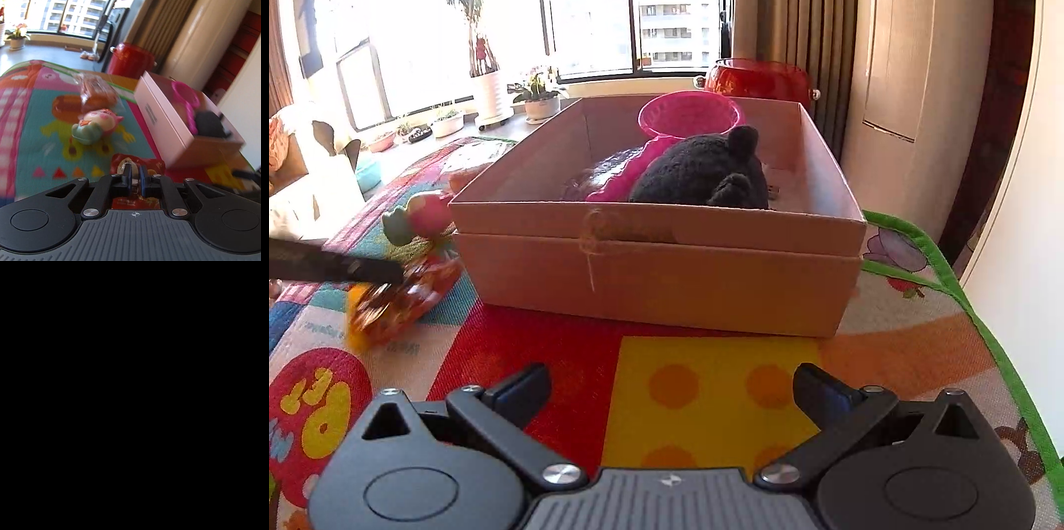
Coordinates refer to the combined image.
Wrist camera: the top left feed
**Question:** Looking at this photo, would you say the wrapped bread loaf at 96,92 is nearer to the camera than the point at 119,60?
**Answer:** yes

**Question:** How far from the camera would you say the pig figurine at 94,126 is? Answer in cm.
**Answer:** ~18.1 cm

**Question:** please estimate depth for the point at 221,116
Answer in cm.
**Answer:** ~28.7 cm

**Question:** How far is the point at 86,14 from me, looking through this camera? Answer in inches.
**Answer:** ~76.3 in

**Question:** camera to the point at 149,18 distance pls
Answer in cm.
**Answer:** ~79.8 cm

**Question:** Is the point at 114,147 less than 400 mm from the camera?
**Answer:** yes

